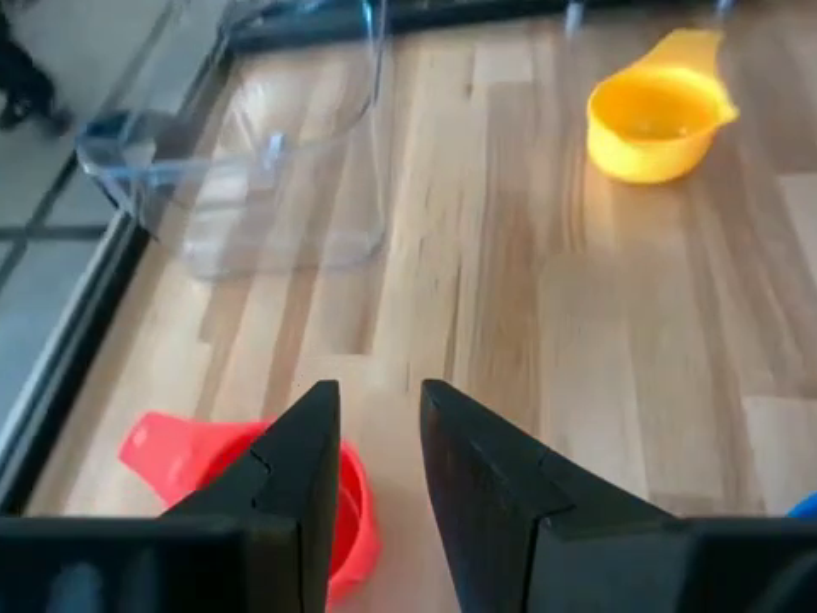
Before approaching the red cup, how far must I move horizontally and vertically to be lined up?
[a] 3.3 inches right, 3.7 inches down [b] 3.3 inches right, 3.7 inches up [c] 3.3 inches left, 3.7 inches down [d] 3.3 inches left, 3.7 inches up
c

How far ahead, along the approach direction, is the red cup from the gripper fingers?
[a] 4.8 inches [b] 3.0 inches
a

